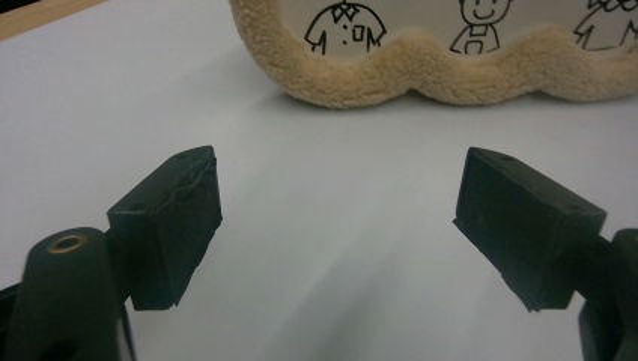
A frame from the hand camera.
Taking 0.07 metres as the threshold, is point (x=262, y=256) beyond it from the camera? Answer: Yes.
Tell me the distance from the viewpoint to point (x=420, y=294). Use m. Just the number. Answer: 0.146
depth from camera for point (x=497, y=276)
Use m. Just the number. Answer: 0.152
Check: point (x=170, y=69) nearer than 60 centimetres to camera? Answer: Yes.
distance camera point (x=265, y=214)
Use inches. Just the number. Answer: 6.7
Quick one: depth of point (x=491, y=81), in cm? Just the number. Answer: 21.2
